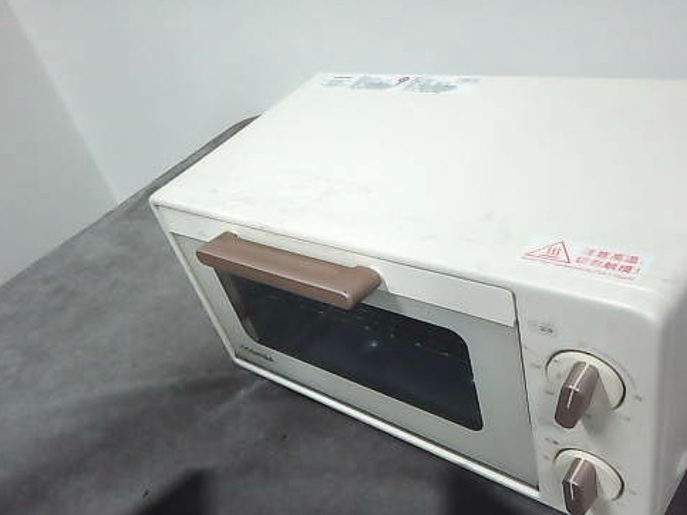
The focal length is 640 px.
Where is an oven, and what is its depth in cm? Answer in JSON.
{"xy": [497, 165], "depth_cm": 37.0}
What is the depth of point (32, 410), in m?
0.66
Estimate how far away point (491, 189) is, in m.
0.35
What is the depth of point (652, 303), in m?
0.26
